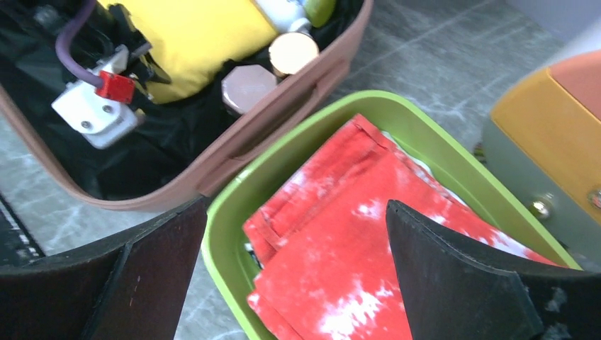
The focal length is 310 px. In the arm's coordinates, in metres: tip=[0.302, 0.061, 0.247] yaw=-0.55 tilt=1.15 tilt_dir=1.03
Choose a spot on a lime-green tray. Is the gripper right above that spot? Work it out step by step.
Lime-green tray: pixel (312, 120)
Where the gripper would land: (306, 231)
Error right in the image ~ 0.007 m
Error up in the image ~ 0.117 m
Image right, in the arm's axes = (cos(yaw), sin(yaw)) = (cos(-0.55), sin(-0.55)) = (0.853, -0.523)
Image up, in the arm's axes = (-sin(yaw), cos(yaw)) = (0.523, 0.853)
Move = error right * image right + error up * image up = 0.007 * (0.853, -0.523) + 0.117 * (0.523, 0.853) = (0.067, 0.096) m
Target = tip + move = (0.302, 0.061) + (0.067, 0.096) = (0.369, 0.157) m
Length of the move = sqrt(0.067**2 + 0.096**2) = 0.117 m
Lined up (within 0.02 m)? 0.117 >= 0.02, so no
